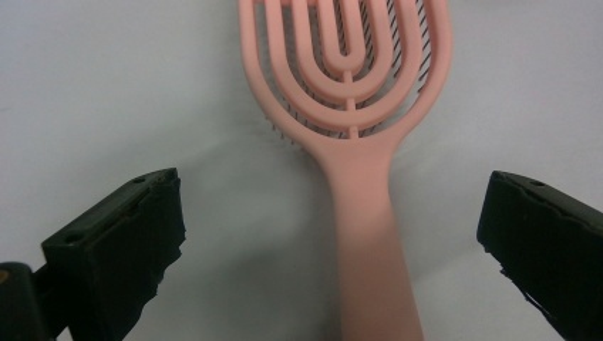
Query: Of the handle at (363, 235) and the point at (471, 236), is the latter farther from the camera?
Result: yep
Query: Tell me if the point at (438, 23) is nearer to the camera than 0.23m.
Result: yep
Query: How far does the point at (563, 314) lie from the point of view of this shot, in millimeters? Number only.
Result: 67
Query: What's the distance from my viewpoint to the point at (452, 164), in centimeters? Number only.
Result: 13.1
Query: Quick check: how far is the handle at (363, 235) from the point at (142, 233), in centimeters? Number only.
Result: 6.3
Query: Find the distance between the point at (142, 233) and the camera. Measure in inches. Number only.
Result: 2.8
